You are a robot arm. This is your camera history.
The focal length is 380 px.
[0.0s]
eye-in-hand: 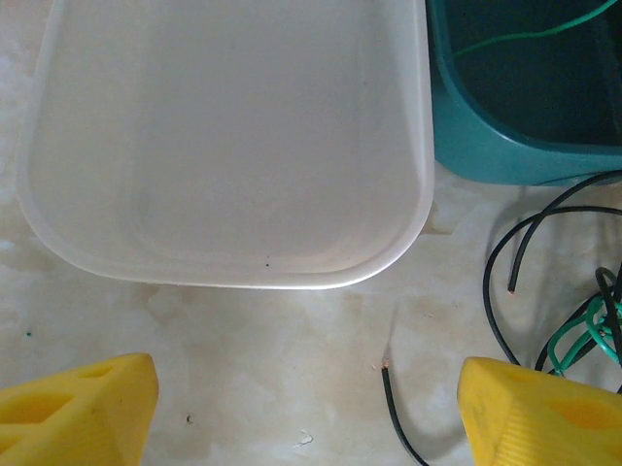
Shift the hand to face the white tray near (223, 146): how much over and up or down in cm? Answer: 4.8 cm to the left, then 2.2 cm up
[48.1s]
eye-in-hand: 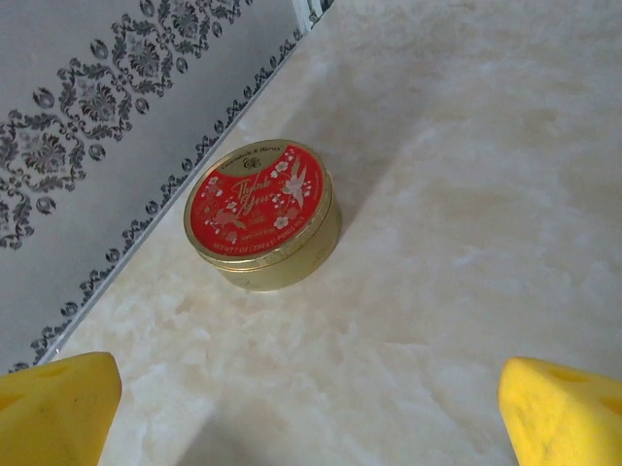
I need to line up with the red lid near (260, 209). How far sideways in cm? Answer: 2.8 cm to the left
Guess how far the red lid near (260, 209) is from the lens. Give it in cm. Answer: approx. 23.2 cm
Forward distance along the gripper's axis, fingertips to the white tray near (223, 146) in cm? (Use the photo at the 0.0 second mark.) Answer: approx. 14.9 cm
